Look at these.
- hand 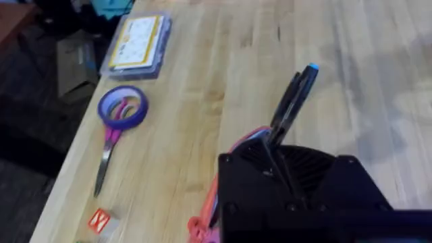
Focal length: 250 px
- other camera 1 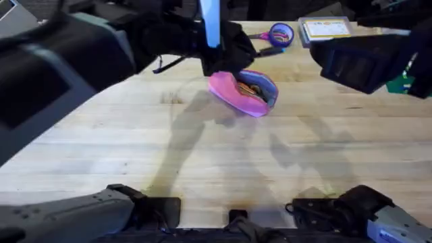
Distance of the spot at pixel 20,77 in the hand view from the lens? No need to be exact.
Roughly 2120 millimetres from the viewpoint.
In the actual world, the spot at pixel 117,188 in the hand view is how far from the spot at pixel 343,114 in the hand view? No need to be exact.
It's about 424 millimetres.
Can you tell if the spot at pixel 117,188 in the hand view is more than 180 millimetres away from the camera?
Yes
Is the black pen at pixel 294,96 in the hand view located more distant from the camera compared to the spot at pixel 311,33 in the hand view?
No
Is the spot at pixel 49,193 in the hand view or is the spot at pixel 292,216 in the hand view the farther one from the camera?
The spot at pixel 49,193 in the hand view, it's more distant.
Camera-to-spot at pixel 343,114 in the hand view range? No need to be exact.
Roughly 431 millimetres from the viewpoint.
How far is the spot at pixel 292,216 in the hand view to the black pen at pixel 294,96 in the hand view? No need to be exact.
Close to 103 millimetres.
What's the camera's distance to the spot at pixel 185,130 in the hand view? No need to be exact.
I'd estimate 480 millimetres.
